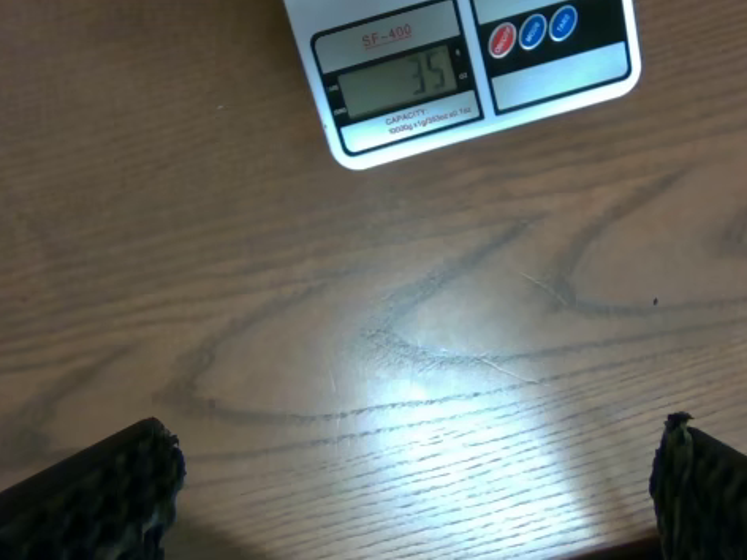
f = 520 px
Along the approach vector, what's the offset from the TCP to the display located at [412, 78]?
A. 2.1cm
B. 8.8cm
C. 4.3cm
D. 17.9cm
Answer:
D.
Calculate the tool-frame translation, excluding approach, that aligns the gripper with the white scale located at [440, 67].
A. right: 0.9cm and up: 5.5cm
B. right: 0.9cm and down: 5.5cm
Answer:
A.
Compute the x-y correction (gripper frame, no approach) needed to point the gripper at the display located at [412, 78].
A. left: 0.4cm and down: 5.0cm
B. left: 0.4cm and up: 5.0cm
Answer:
B.
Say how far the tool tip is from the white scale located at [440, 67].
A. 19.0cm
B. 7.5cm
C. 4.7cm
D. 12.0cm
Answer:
A.
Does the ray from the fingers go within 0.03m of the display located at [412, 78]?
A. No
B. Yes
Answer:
A.
